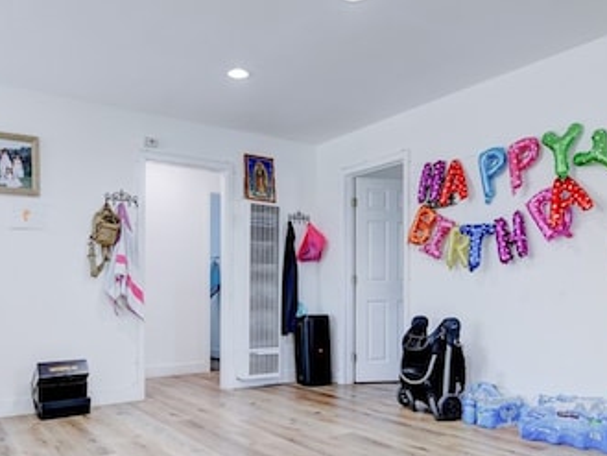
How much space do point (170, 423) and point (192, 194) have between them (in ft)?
10.3

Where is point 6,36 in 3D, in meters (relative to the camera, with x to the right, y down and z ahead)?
(-1.77, -1.12, 3.17)

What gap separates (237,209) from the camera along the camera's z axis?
5050 mm

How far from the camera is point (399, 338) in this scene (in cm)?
534

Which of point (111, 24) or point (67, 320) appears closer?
point (111, 24)

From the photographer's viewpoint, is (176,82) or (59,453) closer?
(59,453)

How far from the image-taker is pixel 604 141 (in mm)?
3301

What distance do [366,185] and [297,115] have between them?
111 cm

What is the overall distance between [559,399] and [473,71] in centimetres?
229

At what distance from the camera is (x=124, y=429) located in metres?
3.27

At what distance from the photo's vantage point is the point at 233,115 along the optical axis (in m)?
4.65

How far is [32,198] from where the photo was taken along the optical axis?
391 centimetres

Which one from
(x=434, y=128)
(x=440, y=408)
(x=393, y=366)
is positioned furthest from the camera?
(x=393, y=366)

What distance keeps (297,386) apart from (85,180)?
8.83ft

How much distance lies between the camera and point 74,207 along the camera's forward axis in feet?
13.4

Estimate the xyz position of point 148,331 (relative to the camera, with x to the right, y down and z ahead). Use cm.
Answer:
(-167, 112, 543)

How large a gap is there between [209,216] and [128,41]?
3.07m

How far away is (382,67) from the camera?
3767mm

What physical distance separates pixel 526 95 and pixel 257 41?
6.15 ft

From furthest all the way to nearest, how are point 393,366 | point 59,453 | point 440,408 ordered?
point 393,366
point 440,408
point 59,453

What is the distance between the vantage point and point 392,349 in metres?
5.30

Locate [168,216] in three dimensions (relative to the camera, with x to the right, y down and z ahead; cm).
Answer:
(-152, -10, 581)

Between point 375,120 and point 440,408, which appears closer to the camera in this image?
point 440,408
